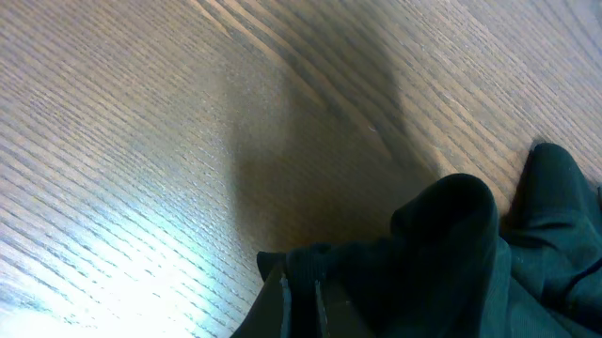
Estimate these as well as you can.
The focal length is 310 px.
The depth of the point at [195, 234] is 183 mm.
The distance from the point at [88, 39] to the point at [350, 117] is 166 mm.
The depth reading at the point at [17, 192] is 162 mm.
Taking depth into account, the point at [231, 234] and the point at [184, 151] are 58 mm apart.
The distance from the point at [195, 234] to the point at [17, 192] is 95 mm.
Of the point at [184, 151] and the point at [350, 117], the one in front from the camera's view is the point at [184, 151].
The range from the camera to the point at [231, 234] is 189 mm.
